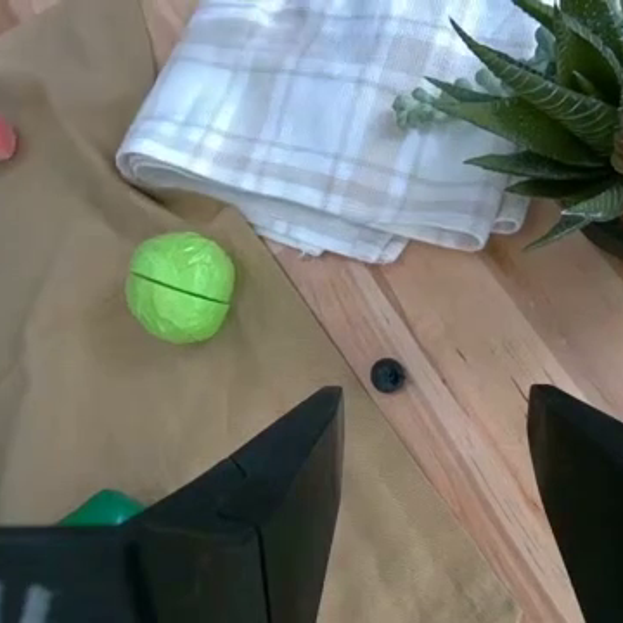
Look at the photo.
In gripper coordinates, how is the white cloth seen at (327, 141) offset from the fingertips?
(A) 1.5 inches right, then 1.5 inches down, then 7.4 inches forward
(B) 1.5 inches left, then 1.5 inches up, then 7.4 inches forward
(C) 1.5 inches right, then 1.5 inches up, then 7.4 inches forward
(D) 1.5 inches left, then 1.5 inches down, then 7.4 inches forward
(B) 1.5 inches left, then 1.5 inches up, then 7.4 inches forward
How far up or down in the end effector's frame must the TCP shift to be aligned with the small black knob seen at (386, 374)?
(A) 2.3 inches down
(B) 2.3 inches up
(A) 2.3 inches down
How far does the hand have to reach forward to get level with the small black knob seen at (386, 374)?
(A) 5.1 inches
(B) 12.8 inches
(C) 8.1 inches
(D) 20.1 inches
(A) 5.1 inches
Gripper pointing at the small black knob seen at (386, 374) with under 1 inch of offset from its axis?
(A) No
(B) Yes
(A) No
